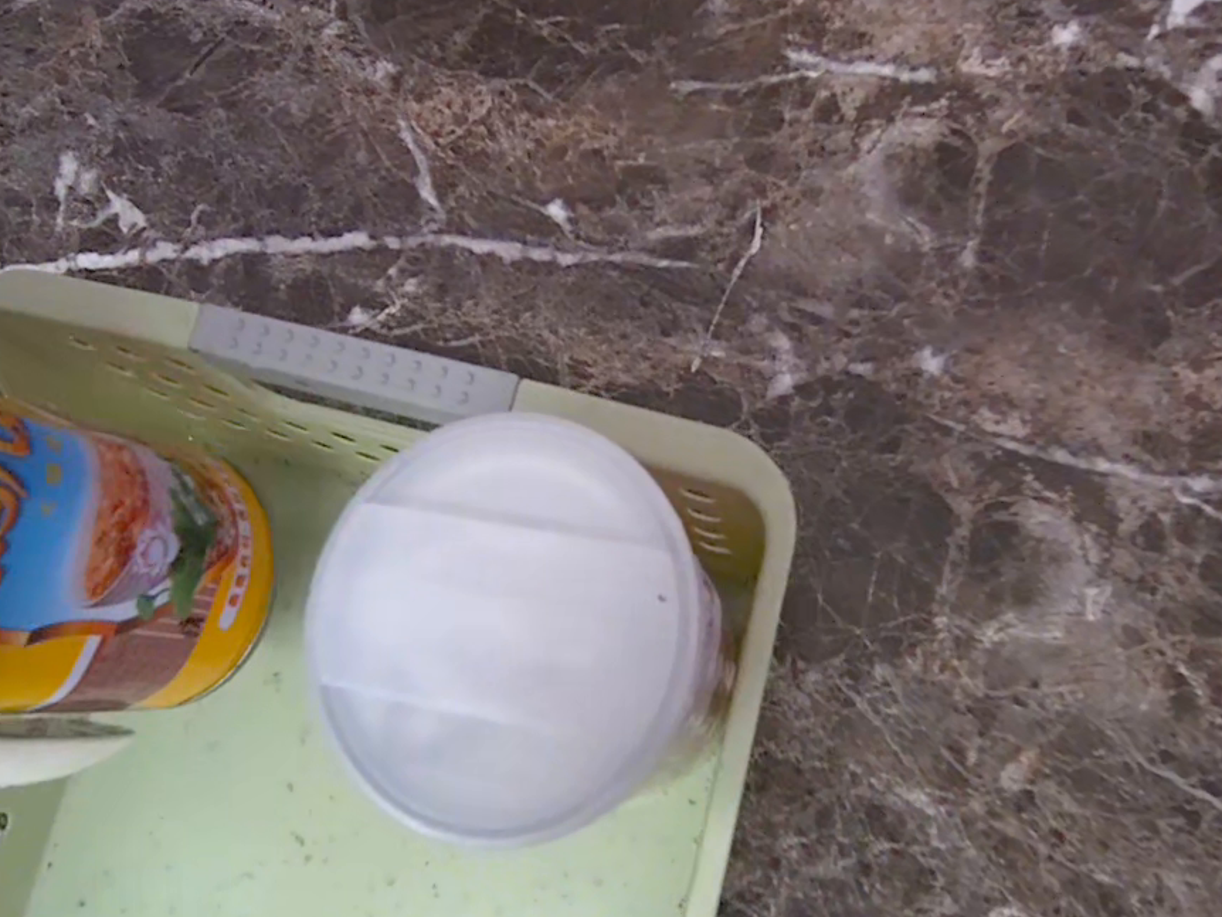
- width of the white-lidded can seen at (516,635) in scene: 6.5 centimeters
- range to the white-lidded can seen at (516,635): 15.3 centimeters
